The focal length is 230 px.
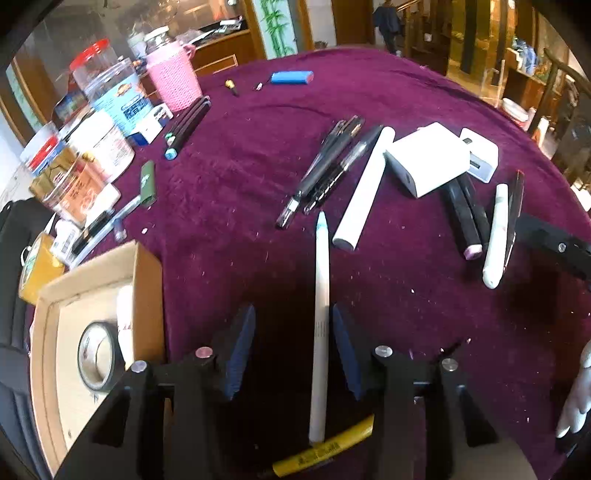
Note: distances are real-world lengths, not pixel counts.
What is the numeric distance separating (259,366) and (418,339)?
3.59 inches

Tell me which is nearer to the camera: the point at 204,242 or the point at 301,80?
the point at 204,242

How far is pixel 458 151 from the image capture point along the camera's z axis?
0.125 m

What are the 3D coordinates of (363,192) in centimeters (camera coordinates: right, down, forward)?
(4.8, -3.9, 15.0)

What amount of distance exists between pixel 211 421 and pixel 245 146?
23.7cm

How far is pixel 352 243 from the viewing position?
0.136 metres

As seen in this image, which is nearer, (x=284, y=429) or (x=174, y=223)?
(x=284, y=429)

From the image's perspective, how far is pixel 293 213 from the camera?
6.26 inches

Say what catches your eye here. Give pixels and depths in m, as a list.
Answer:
- white tube (364, 192): 0.150 m

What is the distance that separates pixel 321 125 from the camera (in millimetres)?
222

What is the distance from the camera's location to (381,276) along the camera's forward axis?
0.130 meters

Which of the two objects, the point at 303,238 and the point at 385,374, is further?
the point at 303,238

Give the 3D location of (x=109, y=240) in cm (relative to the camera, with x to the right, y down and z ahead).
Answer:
(-20.3, -0.9, 18.9)

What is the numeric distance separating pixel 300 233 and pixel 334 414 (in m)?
0.115

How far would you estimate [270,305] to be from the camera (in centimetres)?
13.2

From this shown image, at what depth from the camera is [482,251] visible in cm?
11.9

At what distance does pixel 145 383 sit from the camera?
0.174 feet

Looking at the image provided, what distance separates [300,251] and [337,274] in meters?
0.029
